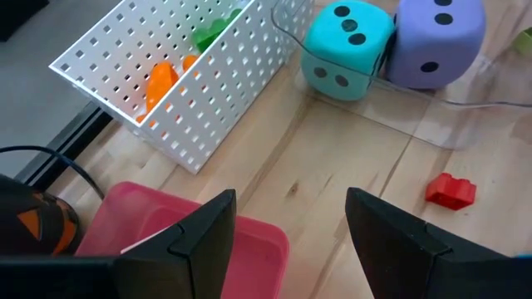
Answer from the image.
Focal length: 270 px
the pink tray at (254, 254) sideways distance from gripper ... 1.0 in to the left
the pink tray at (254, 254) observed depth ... 11.1 in
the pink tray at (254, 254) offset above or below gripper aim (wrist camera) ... 5.6 in down
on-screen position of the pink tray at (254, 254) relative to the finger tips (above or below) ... below
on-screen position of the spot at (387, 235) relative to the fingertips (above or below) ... below
